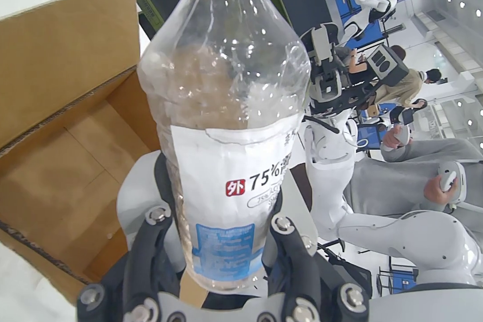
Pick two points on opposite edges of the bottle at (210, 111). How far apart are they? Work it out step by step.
Actual size ≈ 5.7 cm
Opposite edges: (156, 125), (307, 88)
Apparent size = √((307 − 156)² + (125 − 88)²) = 155 px
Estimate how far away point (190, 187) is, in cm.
8.5
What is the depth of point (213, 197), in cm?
8.4
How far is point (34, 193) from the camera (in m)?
0.364
